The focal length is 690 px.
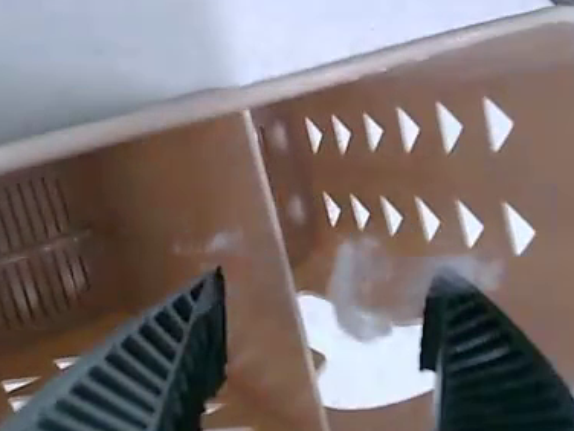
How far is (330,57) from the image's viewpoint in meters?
0.299

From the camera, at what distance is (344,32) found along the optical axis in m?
0.302

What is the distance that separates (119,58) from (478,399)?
19.7 centimetres

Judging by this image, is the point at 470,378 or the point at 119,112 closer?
the point at 470,378

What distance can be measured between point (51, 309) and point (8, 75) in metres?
0.083

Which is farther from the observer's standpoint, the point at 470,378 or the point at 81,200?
the point at 81,200

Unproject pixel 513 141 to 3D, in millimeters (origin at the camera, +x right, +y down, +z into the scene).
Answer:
(55, -18, 169)

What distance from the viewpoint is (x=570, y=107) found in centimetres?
15.1

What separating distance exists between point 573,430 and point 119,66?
20.7 cm

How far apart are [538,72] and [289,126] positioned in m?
0.115

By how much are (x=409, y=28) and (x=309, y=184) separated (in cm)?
10.9

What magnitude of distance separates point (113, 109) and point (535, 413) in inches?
7.75

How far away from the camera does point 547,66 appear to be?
15.1 cm

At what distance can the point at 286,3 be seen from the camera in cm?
28.7

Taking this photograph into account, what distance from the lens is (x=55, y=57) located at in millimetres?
241

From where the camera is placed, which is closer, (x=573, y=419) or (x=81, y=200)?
(x=573, y=419)

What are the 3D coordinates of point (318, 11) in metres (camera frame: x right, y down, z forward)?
(0.014, -0.089, 0.295)

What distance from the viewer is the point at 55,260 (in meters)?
0.245

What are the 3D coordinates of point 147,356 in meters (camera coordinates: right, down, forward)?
(-0.021, 0.021, 0.104)

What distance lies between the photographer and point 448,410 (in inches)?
3.80

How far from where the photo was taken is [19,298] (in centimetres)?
24.1
